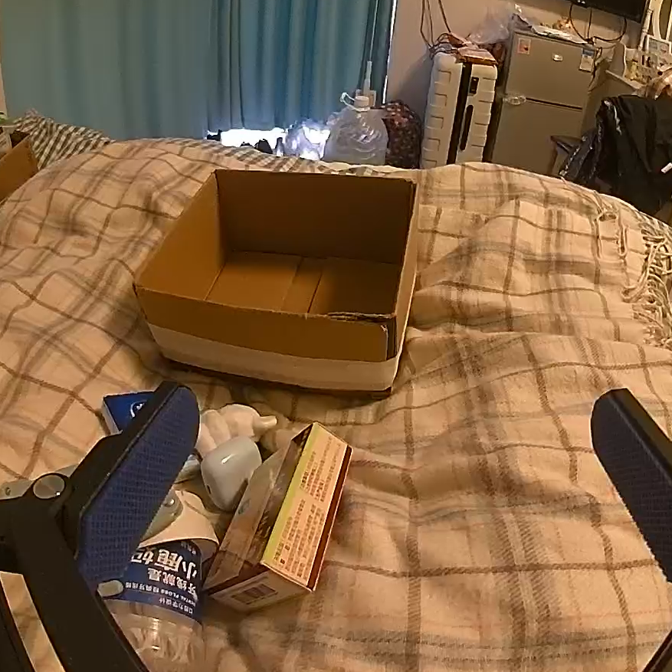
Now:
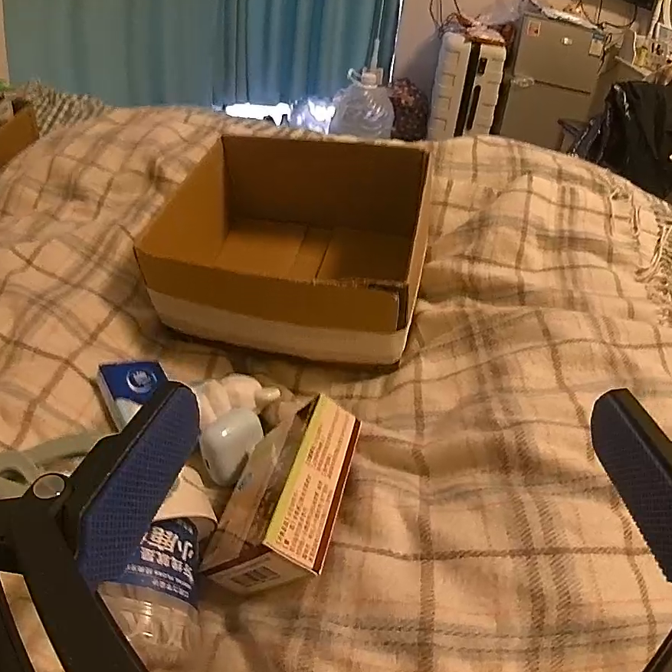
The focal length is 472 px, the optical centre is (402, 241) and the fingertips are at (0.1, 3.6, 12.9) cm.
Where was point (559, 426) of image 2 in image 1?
[542, 449]
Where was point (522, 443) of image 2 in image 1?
[505, 466]
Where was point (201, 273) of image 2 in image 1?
[198, 307]
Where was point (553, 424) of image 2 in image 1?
[536, 447]
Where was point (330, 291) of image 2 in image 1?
[321, 324]
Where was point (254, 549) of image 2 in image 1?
[252, 568]
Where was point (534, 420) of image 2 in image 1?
[517, 444]
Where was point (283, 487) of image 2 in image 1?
[279, 511]
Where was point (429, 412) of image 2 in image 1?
[419, 437]
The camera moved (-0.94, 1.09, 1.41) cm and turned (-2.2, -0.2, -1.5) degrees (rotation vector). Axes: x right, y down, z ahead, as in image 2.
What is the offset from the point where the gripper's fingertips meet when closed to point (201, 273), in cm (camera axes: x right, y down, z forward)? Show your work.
Match in image 1: (198, 307)
Lens distortion: too large to triangulate
Estimated depth ≈ 31.1 cm
Right of the camera ≈ -14.2 cm
Down from the camera ≈ 2.2 cm
From the fingertips = (right, down, depth) - fingertips = (-14.2, 2.2, 31.1) - (0.1, 3.6, 12.9) = (-14.3, -1.4, 18.2) cm
Between the fingers? no
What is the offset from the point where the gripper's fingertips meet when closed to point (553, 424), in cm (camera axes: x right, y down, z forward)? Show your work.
Match in image 1: (536, 447)
Lens distortion: too large to triangulate
Estimated depth ≈ 25.0 cm
Right of the camera ≈ 8.8 cm
Down from the camera ≈ 10.7 cm
From the fingertips = (right, down, depth) - fingertips = (8.8, 10.7, 25.0) - (0.1, 3.6, 12.9) = (8.7, 7.1, 12.1) cm
Between the fingers? no
